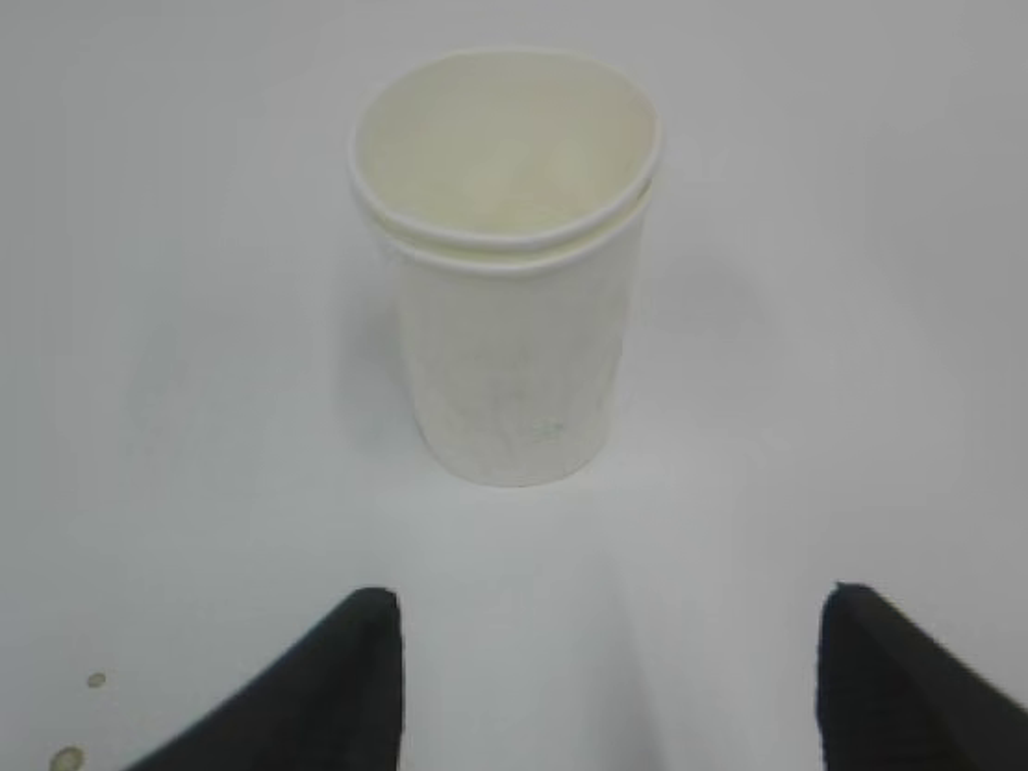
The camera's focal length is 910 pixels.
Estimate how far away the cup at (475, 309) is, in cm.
22.4
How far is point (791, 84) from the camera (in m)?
0.398
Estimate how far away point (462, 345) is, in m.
0.194
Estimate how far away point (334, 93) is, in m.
0.376
